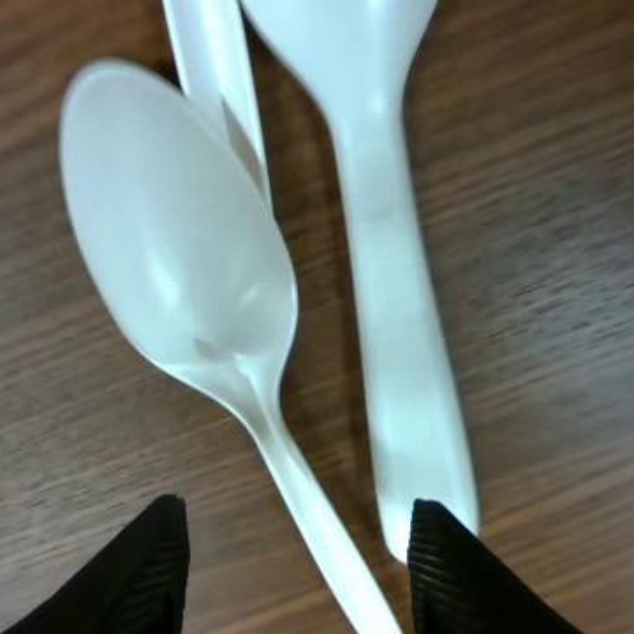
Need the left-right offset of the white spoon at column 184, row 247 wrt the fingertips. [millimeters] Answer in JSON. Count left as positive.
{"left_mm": 20}

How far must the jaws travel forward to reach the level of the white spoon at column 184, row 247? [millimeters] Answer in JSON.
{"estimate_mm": 26}

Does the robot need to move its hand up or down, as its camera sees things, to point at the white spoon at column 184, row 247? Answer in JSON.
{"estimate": "up"}

